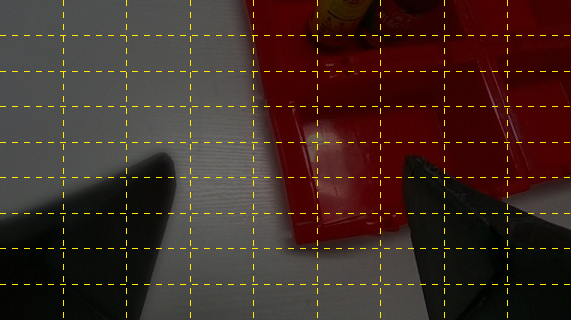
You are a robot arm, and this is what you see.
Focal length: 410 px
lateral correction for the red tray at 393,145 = right
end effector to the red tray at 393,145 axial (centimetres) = 14.1
